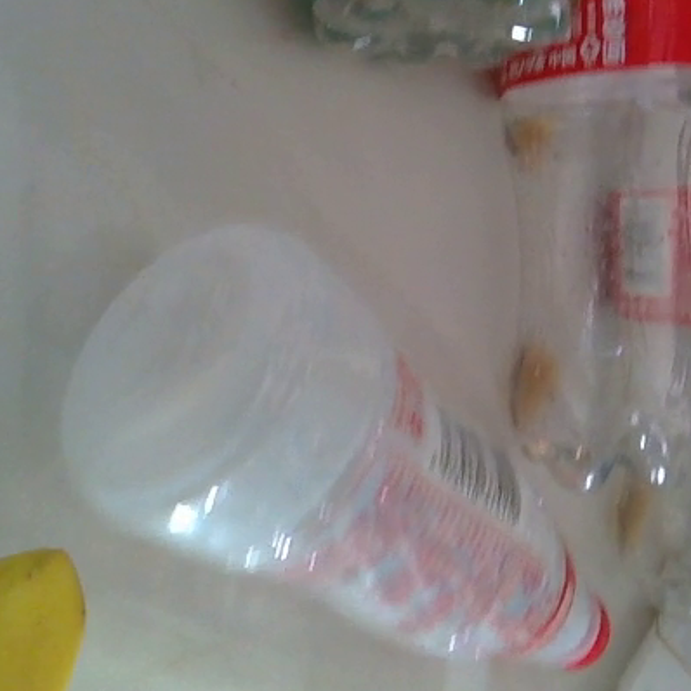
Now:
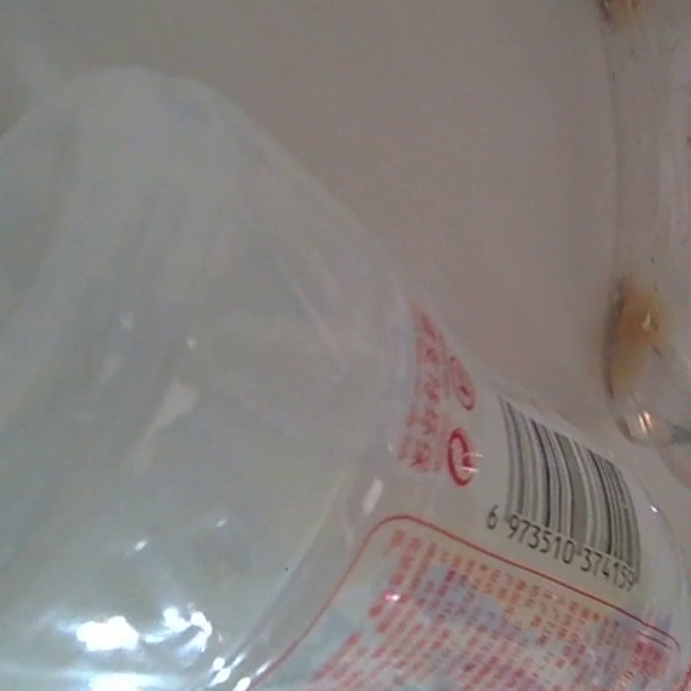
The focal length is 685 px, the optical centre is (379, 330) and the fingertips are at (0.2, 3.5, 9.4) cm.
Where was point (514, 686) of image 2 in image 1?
[446, 569]
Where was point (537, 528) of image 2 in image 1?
[456, 477]
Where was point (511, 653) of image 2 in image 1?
[443, 546]
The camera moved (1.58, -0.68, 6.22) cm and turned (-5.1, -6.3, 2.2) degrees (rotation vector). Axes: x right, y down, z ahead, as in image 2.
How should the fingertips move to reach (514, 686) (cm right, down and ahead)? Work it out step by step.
In image 1: (446, 569)
Lens distortion: small
Corrected for the turn = (446, 569) rotated by (5.1, 6.3, -2.2) degrees = (528, 502)
Disparity in y = 502 - 686 = -184 px
Pixels from centre = 502 - 330 = 172 px
Depth = (focal length × move down - pixels from centre × move ahead) / disparity = (685 × (-0.68) - 172 × 6.22) / (-184) = (-465.8 - 1069.84) / (-184) = -1535.64 / (-184) = 8.3 cm
Right of the camera = (x - centre x) × depth / focal length = (514 - 379) × 8.3 / 685 = 1.6 cm
Down from the camera = (y - centre y) × depth / focal length = (686 - 330) × 8.3 / 685 = 4.3 cm
Offset = (right, down, depth) - fingertips = (1.6, 4.3, 8.3) - (0.2, 3.5, 9.4) = (1.4, 0.8, -1.1) cm
Would the fingertips close on that exact spot? yes
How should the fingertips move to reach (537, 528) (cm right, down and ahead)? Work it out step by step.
In image 1: (456, 477)
Lens distortion: small
Corrected for the turn = (456, 477) rotated by (5.1, 6.3, -2.2) degrees = (536, 412)
Disparity in y = 412 - 528 = -116 px
Pixels from centre = 412 - 330 = 82 px
Depth = (focal length × move down - pixels from centre × move ahead) / disparity = (685 × (-0.68) - 82 × 6.22) / (-116) = (-465.8 - 510.04) / (-116) = -975.84 / (-116) = 8.4 cm
Right of the camera = (x - centre x) × depth / focal length = (537 - 379) × 8.4 / 685 = 1.9 cm
Down from the camera = (y - centre y) × depth / focal length = (528 - 330) × 8.4 / 685 = 2.4 cm
Offset = (right, down, depth) - fingertips = (1.9, 2.4, 8.4) - (0.2, 3.5, 9.4) = (1.7, -1.1, -1.0) cm
Would the fingertips close on that exact spot? maybe
